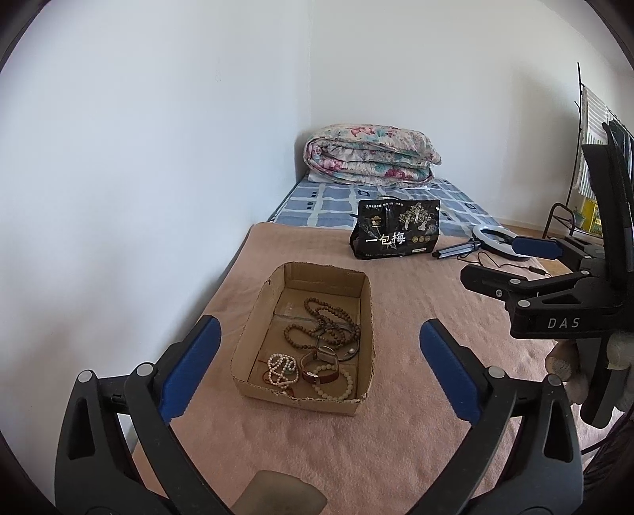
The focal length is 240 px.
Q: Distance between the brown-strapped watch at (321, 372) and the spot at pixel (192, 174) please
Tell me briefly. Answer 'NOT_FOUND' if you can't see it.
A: approx 40.2 cm
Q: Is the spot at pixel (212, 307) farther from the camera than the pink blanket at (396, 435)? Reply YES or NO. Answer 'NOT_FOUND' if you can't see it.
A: YES
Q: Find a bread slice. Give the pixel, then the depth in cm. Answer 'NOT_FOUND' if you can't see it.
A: NOT_FOUND
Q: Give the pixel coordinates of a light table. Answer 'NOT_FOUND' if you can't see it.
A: NOT_FOUND
